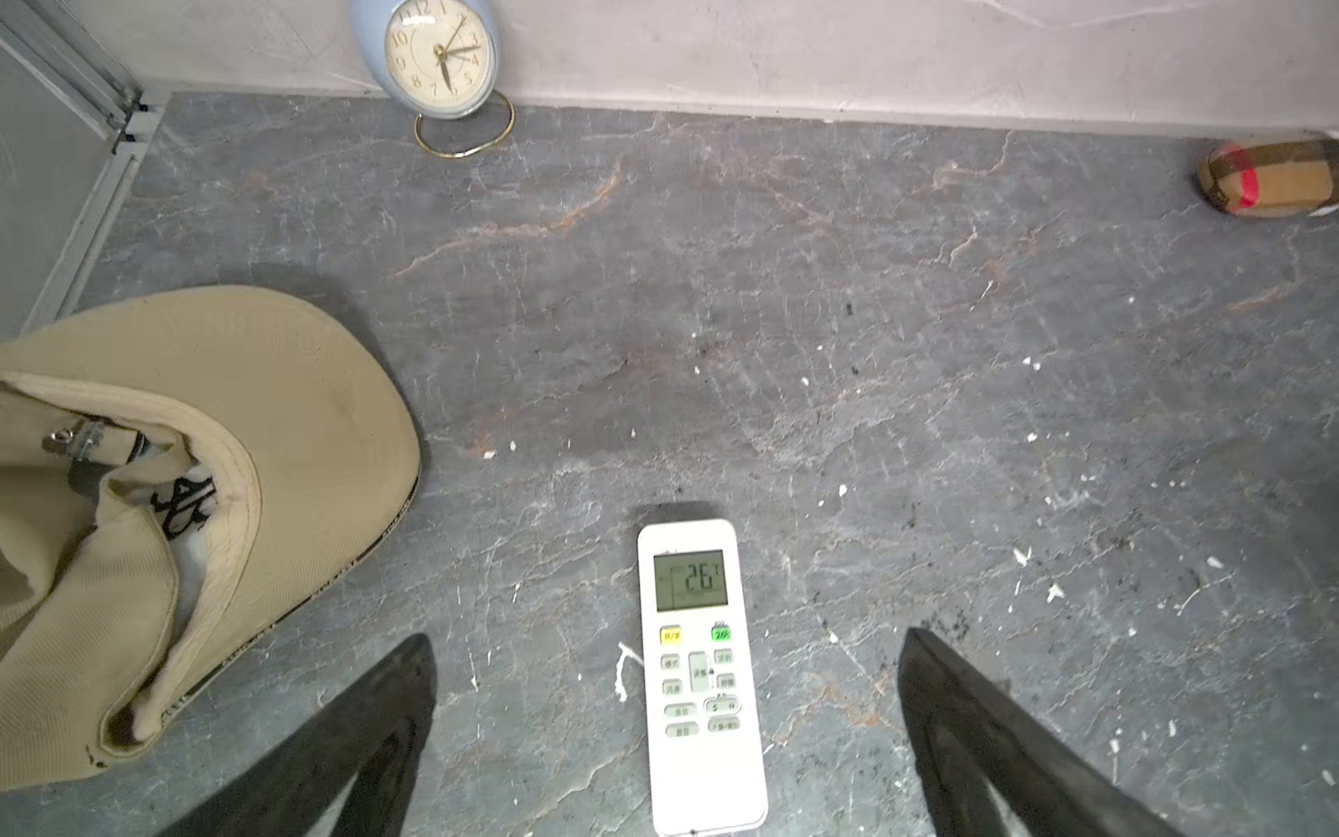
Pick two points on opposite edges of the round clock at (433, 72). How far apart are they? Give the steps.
Physical size: about 7.9 cm
Edge pixels: (380, 84), (498, 59)
Apparent size = sqrt((498 - 380)^2 + (84 - 59)^2) = 121 px
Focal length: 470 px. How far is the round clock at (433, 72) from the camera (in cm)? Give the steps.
Distance = focal length * physical size / apparent size = 470 * 7.9 / 121 = 30.7 cm
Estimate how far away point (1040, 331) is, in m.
0.341
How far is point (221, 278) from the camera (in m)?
0.309
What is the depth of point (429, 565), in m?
0.259
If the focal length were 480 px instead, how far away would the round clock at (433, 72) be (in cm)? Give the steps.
Distance = focal length * physical size / apparent size = 480 * 7.9 / 121 = 31.3 cm
